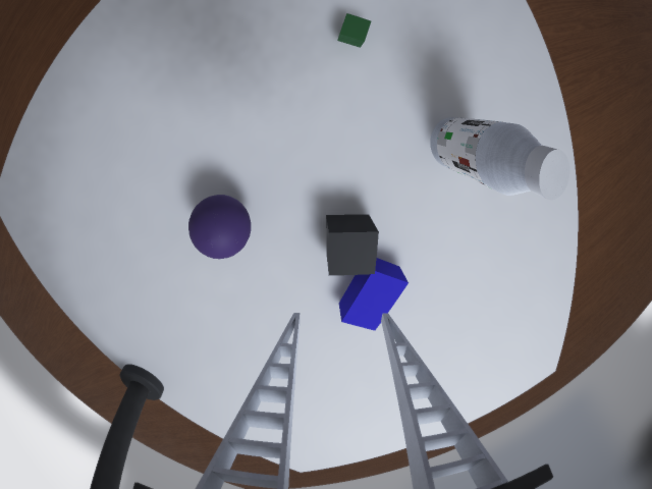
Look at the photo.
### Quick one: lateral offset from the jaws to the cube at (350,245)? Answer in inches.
Right: 0.6in.

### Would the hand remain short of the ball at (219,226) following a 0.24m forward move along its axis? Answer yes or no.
No.

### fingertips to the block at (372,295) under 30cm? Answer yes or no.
Yes.

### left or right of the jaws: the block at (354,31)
Right.

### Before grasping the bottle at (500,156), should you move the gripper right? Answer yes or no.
Yes.

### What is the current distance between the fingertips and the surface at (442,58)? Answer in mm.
238mm.

